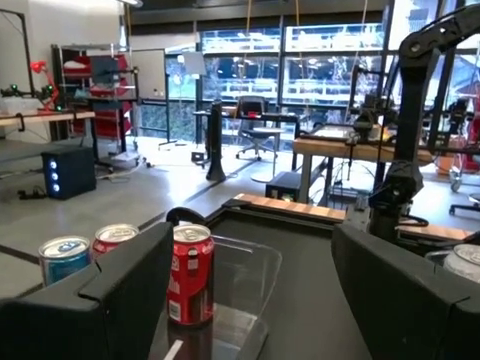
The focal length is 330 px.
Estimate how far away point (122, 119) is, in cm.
408.3
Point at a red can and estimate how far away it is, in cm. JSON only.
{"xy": [189, 293], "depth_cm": 40.8}
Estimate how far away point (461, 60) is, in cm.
325.5
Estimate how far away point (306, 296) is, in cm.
50.3
